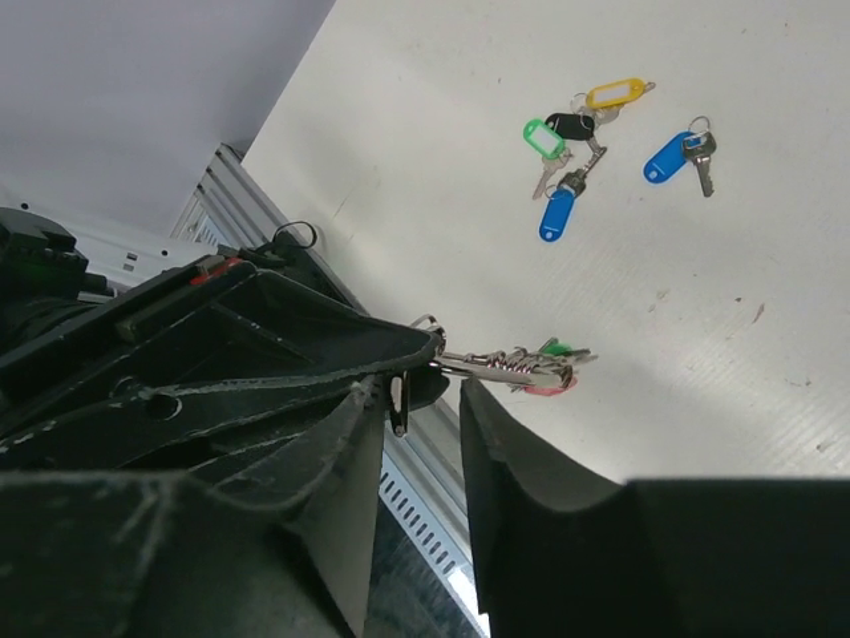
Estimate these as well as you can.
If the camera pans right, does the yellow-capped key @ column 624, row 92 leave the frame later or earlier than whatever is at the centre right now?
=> later
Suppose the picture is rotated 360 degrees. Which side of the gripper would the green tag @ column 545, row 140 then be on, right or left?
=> right
